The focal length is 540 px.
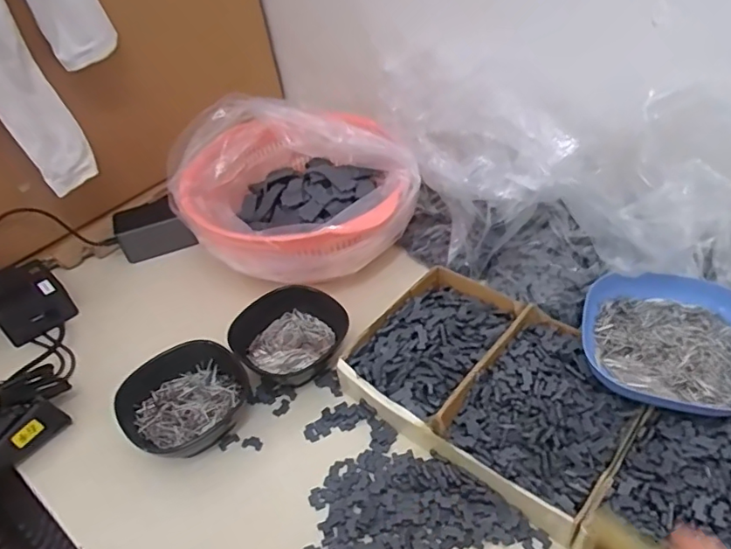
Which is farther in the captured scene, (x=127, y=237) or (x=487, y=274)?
(x=127, y=237)

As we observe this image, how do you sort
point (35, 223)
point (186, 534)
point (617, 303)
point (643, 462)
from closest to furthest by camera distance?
point (643, 462)
point (186, 534)
point (617, 303)
point (35, 223)

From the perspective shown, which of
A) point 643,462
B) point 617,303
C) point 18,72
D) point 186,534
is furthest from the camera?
point 18,72

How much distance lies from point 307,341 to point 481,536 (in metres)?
0.243

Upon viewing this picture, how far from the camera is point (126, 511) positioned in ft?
1.541

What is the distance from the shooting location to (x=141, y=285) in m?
0.697

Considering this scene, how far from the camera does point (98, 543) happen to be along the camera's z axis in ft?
1.474

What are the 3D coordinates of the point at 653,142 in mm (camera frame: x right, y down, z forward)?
(279, -128, 514)

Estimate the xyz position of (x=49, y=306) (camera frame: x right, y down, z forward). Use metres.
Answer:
(-0.345, 0.035, 0.611)

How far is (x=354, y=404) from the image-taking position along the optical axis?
50.8 cm

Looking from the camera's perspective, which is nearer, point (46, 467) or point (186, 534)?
point (186, 534)

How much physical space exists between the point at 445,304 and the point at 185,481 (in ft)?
0.961

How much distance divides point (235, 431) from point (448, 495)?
0.203 m

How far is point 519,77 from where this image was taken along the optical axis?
0.589 meters

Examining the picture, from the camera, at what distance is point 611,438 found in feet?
1.367

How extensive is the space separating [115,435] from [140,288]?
22.3 cm

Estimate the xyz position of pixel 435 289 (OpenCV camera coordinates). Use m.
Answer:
(0.075, 0.016, 0.573)

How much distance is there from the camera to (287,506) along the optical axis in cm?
45.0

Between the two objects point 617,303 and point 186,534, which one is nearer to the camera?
point 186,534

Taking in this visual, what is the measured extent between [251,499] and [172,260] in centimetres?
35.8

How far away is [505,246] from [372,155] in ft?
0.621

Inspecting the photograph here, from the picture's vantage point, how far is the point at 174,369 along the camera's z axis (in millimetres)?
526

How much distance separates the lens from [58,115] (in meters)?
0.617
